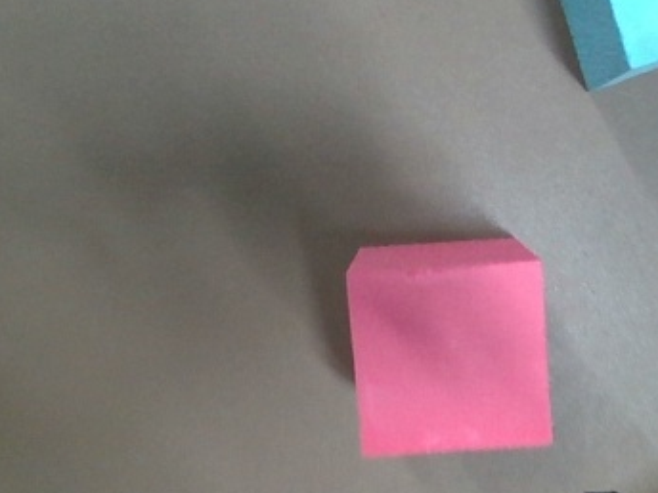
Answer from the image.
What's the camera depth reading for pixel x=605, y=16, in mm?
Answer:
220
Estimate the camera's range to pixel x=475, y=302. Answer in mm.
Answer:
220
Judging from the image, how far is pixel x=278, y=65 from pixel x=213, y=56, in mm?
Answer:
24
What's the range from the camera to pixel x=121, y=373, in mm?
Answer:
297
